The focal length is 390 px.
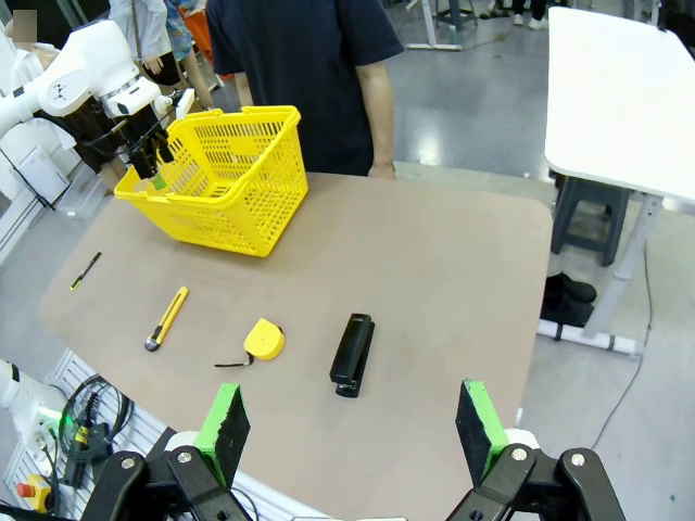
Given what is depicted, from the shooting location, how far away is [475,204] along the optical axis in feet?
2.249

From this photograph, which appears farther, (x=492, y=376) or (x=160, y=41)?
(x=160, y=41)

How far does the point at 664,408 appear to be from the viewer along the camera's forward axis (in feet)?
3.555

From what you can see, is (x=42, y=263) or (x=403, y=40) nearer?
(x=42, y=263)

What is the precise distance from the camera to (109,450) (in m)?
0.715

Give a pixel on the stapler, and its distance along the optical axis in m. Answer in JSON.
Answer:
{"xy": [353, 355], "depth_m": 0.527}

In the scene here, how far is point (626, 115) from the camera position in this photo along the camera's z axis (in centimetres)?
75.5

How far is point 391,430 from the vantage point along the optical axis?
0.496 metres

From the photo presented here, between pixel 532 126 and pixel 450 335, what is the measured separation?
214.3 centimetres

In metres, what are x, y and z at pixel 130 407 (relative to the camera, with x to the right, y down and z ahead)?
(-0.504, 0.314, 0.785)

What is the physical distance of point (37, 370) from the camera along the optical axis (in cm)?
199.0

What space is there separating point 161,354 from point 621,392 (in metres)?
1.495

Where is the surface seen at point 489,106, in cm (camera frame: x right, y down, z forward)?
(93.8, -110.0, 236.6)

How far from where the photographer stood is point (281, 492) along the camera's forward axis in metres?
0.479

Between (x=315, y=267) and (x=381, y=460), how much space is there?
0.349 m

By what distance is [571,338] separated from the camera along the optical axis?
1.340 metres

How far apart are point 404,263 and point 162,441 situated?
601mm
